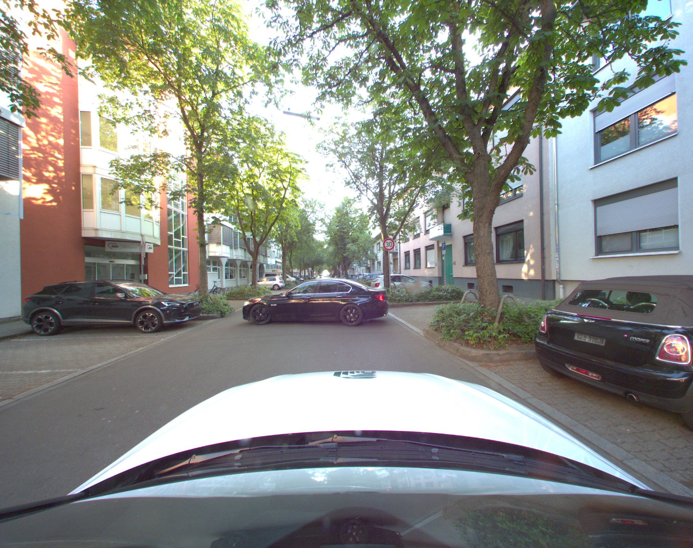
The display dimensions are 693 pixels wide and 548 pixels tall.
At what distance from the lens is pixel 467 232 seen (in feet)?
53.9

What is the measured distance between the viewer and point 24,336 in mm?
7167

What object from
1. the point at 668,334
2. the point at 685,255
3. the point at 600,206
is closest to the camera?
the point at 668,334

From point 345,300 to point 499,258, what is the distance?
10.2 metres

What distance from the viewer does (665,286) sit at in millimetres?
2713

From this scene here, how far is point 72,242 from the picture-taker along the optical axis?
11.3 m

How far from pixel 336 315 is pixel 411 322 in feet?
7.81

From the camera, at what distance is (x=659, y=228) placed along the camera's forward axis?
7.37 metres

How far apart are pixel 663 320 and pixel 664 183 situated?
7505 millimetres

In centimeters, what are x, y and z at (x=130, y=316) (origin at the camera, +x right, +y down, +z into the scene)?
(-651, 129, 762)

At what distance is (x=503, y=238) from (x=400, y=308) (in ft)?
24.5

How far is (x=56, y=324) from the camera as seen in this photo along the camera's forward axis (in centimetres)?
740

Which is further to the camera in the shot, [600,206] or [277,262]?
[277,262]

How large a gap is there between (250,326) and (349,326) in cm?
301

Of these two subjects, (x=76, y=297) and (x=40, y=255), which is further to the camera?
(x=40, y=255)

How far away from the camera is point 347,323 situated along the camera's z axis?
305 inches

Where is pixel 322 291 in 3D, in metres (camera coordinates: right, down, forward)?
(-0.91, 0.60, 8.20)

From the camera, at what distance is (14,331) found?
7.48 m

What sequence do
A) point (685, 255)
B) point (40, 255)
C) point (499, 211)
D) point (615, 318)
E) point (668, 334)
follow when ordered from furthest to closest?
point (499, 211)
point (40, 255)
point (685, 255)
point (615, 318)
point (668, 334)

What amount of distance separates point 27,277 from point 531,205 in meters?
20.2

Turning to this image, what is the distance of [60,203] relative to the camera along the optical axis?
10.9m

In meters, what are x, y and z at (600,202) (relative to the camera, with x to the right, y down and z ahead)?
(8.25, -2.27, 8.59)

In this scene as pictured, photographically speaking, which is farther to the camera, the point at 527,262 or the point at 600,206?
the point at 527,262
